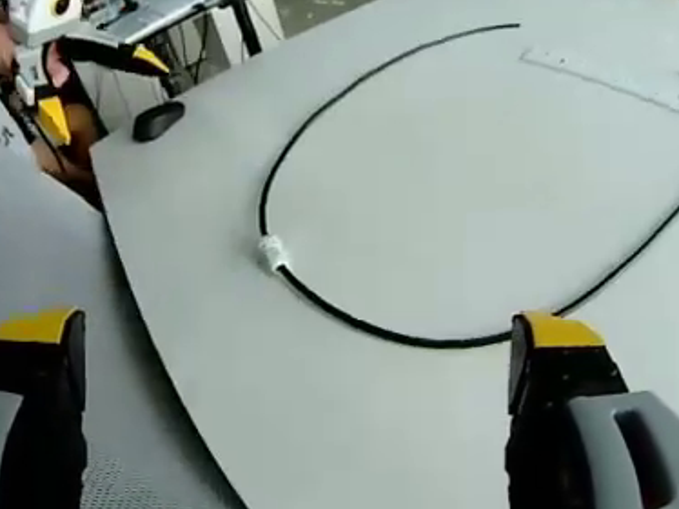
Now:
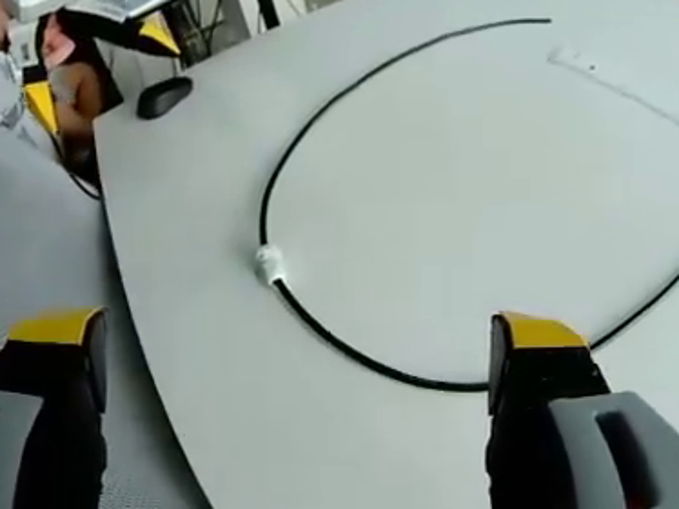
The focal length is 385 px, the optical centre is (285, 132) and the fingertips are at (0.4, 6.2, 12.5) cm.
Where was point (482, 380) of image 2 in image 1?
[480, 337]
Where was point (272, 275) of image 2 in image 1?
[275, 262]
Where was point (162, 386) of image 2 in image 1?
[174, 370]
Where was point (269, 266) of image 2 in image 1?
[272, 254]
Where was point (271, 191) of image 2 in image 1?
[268, 191]
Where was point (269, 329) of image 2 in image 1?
[274, 311]
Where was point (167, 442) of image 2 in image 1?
[183, 426]
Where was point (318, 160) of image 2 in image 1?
[310, 164]
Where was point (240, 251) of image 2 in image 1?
[242, 245]
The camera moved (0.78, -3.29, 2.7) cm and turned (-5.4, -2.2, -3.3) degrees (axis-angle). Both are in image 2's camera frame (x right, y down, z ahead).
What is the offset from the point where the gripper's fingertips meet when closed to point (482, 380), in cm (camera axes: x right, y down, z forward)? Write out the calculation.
In image 1: (480, 337)
Lens distortion: too large to triangulate
Depth by eye ≈ 17.6 cm
Right of the camera ≈ 12.0 cm
Down from the camera ≈ 15.1 cm
From the fingertips = (right, down, depth) - fingertips = (12.0, 15.1, 17.6) - (0.4, 6.2, 12.5) = (11.6, 8.9, 5.1) cm
Between the fingers? no
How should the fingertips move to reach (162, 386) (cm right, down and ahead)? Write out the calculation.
In image 1: (174, 370)
Lens distortion: too large to triangulate
Depth by eye ≈ 22.2 cm
Right of the camera ≈ -8.8 cm
Down from the camera ≈ 18.2 cm
From the fingertips = (right, down, depth) - fingertips = (-8.8, 18.2, 22.2) - (0.4, 6.2, 12.5) = (-9.2, 12.0, 9.7) cm
Between the fingers? no
